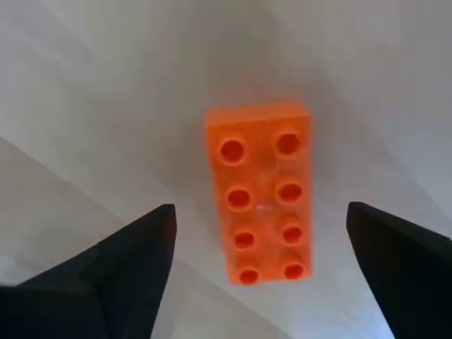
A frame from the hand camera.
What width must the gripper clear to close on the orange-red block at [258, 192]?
About 3 cm.
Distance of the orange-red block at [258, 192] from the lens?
About 10 cm.
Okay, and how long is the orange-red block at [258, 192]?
About 7 cm.
